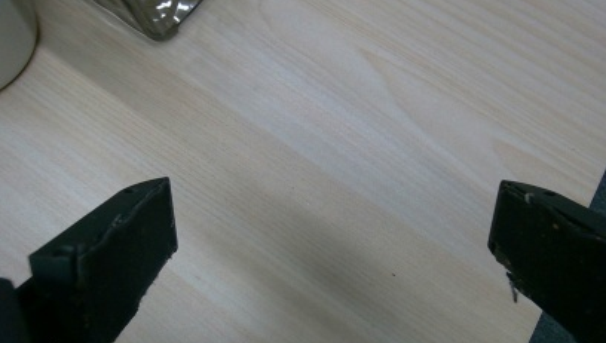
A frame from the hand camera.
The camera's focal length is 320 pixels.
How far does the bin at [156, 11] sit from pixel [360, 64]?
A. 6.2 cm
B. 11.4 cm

B.

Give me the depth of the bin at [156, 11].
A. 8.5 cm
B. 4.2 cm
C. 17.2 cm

C.

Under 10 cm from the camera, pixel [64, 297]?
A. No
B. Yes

B.

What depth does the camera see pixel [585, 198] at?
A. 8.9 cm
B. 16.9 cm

B.

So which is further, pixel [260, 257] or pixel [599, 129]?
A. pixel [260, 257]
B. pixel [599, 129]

B.

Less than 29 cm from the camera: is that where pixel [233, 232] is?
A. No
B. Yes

B.

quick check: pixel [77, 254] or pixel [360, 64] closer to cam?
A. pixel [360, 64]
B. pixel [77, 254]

B.

